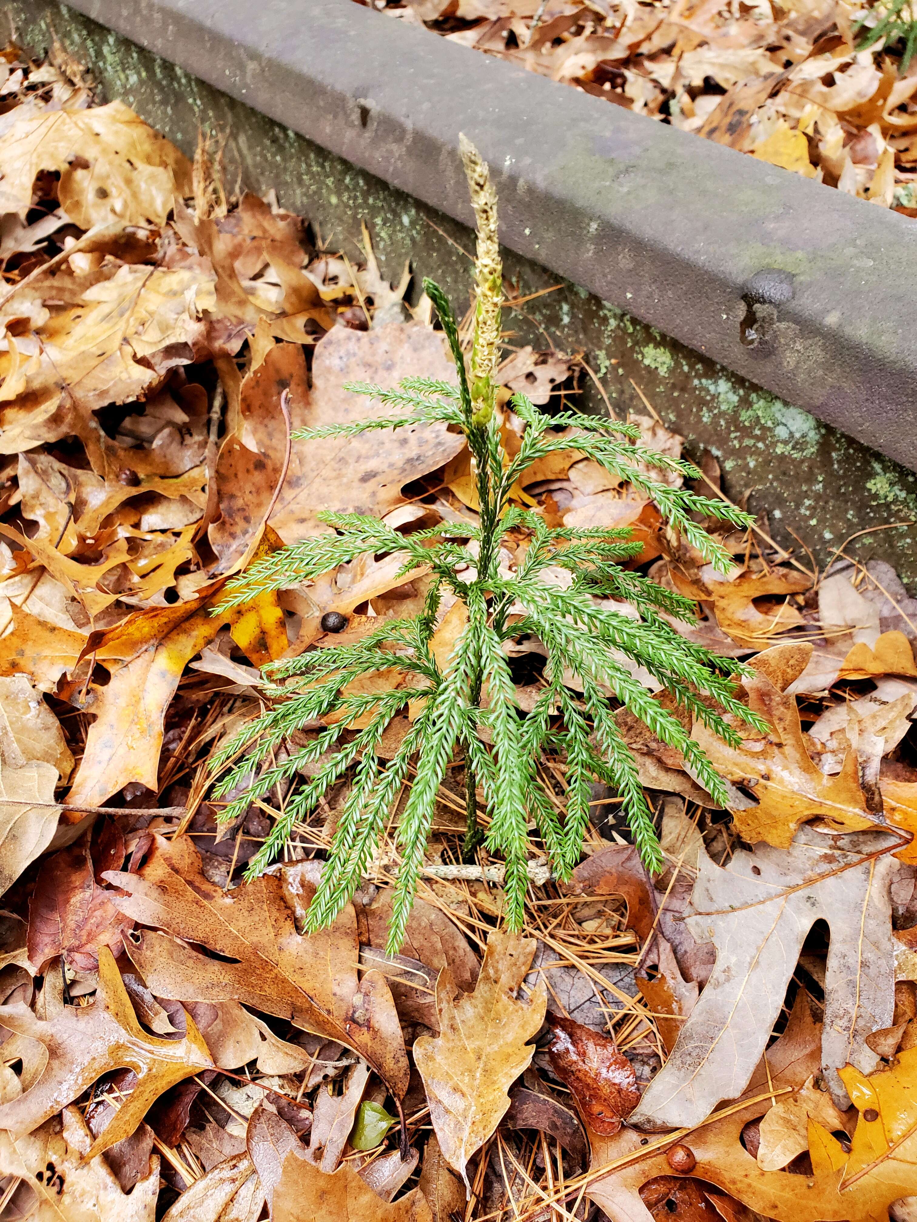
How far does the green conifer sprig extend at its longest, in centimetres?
18.5 cm
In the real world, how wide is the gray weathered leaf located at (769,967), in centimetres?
5.8 cm
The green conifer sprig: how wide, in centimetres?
12.1 cm
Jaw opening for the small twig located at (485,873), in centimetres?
0.5 cm
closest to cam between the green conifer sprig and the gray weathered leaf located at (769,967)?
The green conifer sprig
